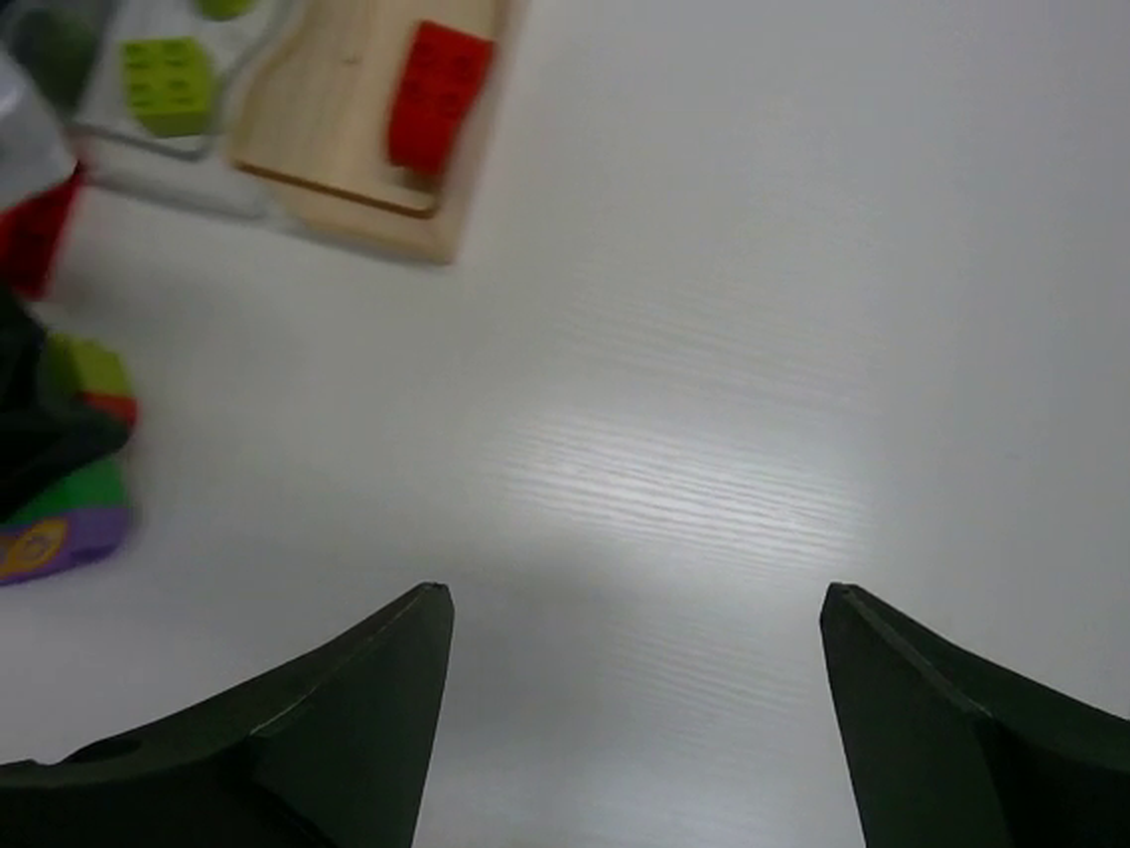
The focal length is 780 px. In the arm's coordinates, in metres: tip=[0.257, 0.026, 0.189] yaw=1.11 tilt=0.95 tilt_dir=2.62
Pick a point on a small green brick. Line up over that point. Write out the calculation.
Small green brick: at (169, 80)
Where the gripper would land: (600, 575)
Error right in the picture: about -0.181 m
Error up in the picture: about 0.206 m
Picture right, in the arm's axes = (cos(yaw), sin(yaw)) = (cos(1.11), sin(1.11)) = (0.445, 0.896)
Picture up, in the arm's axes = (-sin(yaw), cos(yaw)) = (-0.896, 0.445)
Move = error right * picture right + error up * picture up = -0.181 * (0.445, 0.896) + 0.206 * (-0.896, 0.445) = (-0.265, -0.071) m
New position = tip + move = (0.257, 0.026) + (-0.265, -0.071) = (-0.008, -0.045) m
Length of the move = sqrt((-0.265)^2 + (-0.071)^2) = 0.274 m
Already lined up (within 0.02 m)? 0.274 >= 0.02, so no
